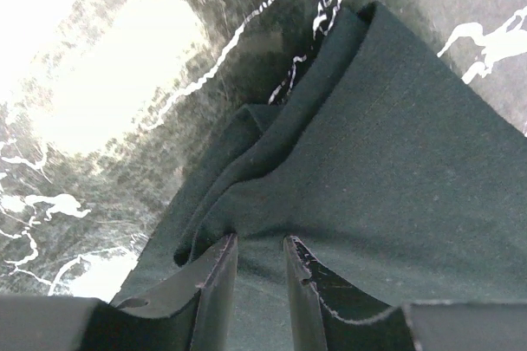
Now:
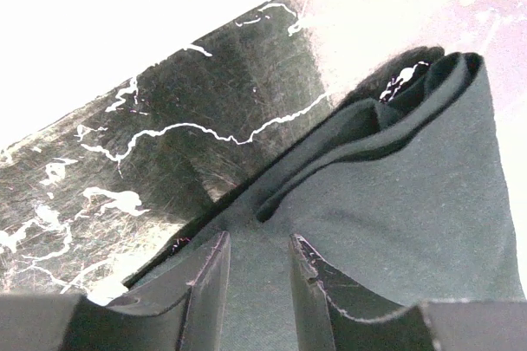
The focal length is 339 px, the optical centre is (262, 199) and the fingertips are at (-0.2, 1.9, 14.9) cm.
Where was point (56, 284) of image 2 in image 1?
[43, 284]
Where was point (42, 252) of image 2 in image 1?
[18, 257]
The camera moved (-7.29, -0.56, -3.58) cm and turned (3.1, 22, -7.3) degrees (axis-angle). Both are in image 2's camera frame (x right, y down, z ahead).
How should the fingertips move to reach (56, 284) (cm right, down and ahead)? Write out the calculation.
Match in image 1: (43, 284)
Lens distortion: small
With the camera's turn undone = (43, 284) rotated by (-3.1, -22, 7.3) degrees = (-245, 296)
Shift in x = -245 - 56 = -301 px
Pixels from centre = -245 - 262 = -507 px
Depth = (focal length · move right - pixels from centre · move ahead) / shift = (339 · (-7.29) - (-507) · (-3.58)) / (-301) = (-2471.31 - 1815.06) / (-301) = -4286.37 / (-301) = 14.2 cm
Right of the camera ≈ -8.7 cm
Down from the camera ≈ 3.7 cm
Offset = (right, down, depth) - fingertips = (-8.7, 3.7, 14.2) - (-0.2, 1.9, 14.9) = (-8.5, 1.8, -0.7) cm
Would closing now pinch that exact spot? no
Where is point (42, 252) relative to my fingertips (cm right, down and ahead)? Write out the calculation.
Match in image 1: (18, 257)
Lens distortion: small
With the camera's turn undone = (18, 257) rotated by (-3.1, -22, 7.3) degrees = (-293, 252)
Shift in x = -293 - 42 = -335 px
Pixels from centre = -293 - 262 = -555 px
Depth = (focal length · move right - pixels from centre · move ahead) / shift = (339 · (-7.29) - (-555) · (-3.58)) / (-335) = (-2471.31 - 1986.9) / (-335) = -4458.21 / (-335) = 13.3 cm
Right of the camera = (x - centre x) · depth / focal length = (42 - 262) · 13.3 / 339 = -8.6 cm
Down from the camera = (y - centre y) · depth / focal length = (252 - 199) · 13.3 / 339 = 2.1 cm
Offset = (right, down, depth) - fingertips = (-8.6, 2.1, 13.3) - (-0.2, 1.9, 14.9) = (-8.4, 0.2, -1.6) cm
Would closing now pinch that exact spot? no
